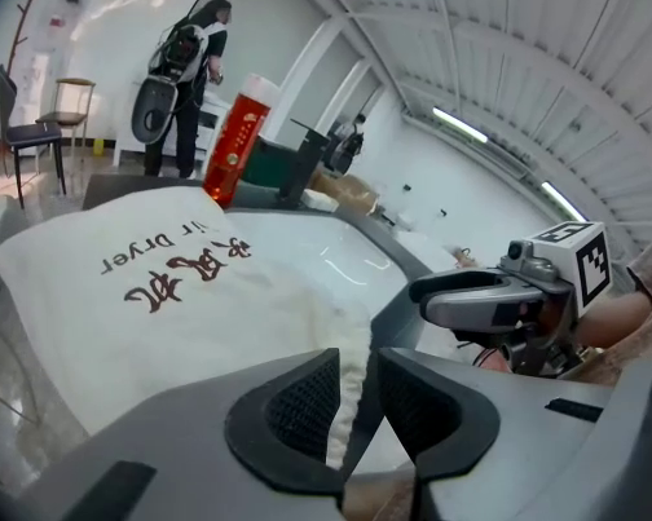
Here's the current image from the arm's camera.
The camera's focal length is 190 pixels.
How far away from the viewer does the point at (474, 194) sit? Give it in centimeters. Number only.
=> 354.7
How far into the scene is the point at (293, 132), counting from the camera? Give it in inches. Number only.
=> 116.1
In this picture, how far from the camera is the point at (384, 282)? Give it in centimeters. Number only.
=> 43.7
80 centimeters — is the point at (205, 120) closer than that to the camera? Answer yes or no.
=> No.
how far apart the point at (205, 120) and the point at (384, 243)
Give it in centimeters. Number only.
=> 220.4
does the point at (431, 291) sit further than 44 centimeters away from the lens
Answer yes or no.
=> No.
